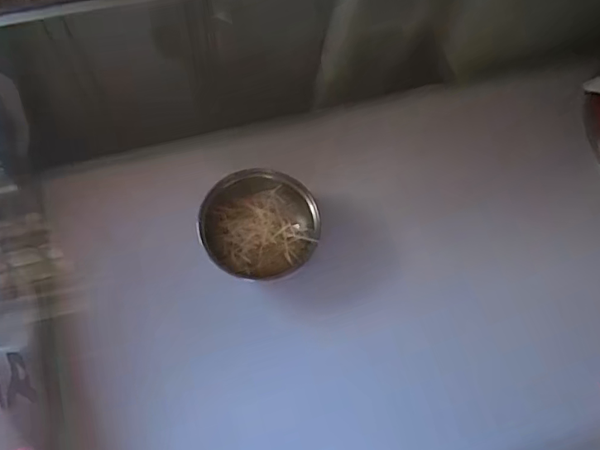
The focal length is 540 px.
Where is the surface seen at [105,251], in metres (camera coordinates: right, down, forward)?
(-0.272, 0.038, 0.738)

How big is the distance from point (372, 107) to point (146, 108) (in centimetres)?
41.1

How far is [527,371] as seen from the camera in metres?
0.897

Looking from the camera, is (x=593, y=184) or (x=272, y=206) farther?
(x=593, y=184)

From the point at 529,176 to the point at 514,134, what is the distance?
7.6 cm

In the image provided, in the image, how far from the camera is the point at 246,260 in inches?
27.11

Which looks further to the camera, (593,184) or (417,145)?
(417,145)

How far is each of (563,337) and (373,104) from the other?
504 millimetres

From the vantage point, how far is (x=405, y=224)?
0.992 metres

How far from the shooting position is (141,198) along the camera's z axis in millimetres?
816

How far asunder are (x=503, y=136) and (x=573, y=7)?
216 millimetres

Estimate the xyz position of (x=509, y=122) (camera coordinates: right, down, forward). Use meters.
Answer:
(0.353, -0.175, 0.943)

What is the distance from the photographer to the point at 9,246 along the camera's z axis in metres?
0.660

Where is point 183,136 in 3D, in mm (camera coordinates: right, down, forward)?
(-220, -167, 1005)

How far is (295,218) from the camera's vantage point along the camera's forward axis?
0.721 metres

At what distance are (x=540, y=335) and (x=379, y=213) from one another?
1.087 ft

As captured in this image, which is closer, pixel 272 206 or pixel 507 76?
pixel 272 206

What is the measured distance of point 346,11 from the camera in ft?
2.261

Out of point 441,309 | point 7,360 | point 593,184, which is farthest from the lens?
point 441,309

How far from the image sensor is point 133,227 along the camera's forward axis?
77.5cm

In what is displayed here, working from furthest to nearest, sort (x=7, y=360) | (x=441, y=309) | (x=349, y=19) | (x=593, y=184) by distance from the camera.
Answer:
(x=441, y=309) → (x=593, y=184) → (x=349, y=19) → (x=7, y=360)

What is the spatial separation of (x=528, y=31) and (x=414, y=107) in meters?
0.214

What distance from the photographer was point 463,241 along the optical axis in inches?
37.74
